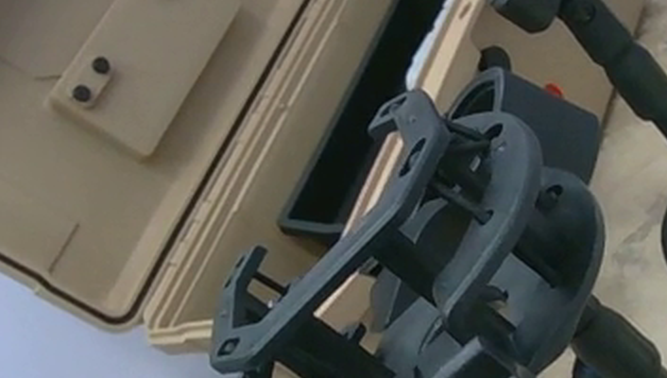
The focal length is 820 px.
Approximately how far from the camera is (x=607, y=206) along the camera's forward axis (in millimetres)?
568

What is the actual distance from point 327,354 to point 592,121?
13.0 cm

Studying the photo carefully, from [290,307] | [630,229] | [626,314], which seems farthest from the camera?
[630,229]

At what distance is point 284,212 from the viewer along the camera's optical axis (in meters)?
0.663

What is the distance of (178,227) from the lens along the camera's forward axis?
652 mm

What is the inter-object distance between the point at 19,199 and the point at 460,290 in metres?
0.520

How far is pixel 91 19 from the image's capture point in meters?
0.681

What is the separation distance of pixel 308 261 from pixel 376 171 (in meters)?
0.219

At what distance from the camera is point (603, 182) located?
0.586 m

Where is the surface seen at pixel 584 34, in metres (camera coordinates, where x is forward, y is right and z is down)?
(0.396, 0.122, -0.074)

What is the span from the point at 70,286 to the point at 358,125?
0.865ft

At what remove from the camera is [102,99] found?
0.660 meters

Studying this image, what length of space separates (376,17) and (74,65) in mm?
262

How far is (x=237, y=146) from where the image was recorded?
682mm

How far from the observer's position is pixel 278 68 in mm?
720

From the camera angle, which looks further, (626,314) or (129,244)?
(129,244)

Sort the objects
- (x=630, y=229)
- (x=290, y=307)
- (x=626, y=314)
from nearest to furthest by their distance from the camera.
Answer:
(x=290, y=307), (x=626, y=314), (x=630, y=229)

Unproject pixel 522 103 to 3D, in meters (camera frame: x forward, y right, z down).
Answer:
(0.258, 0.060, -0.027)

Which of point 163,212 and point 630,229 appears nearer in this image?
point 630,229

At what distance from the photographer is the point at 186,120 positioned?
69.8 centimetres

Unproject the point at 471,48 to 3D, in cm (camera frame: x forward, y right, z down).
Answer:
(50.3, 8.4, -8.4)

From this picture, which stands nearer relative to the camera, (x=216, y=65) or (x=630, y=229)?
(x=630, y=229)
